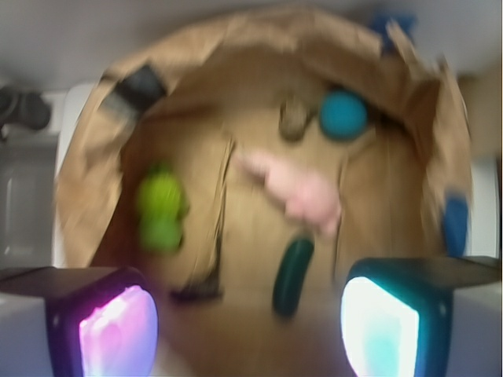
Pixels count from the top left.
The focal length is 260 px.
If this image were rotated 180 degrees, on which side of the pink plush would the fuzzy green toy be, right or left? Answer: right
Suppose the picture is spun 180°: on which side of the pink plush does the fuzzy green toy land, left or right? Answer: right
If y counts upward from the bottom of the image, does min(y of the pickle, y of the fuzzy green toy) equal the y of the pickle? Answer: yes
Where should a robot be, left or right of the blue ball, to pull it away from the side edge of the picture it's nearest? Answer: left
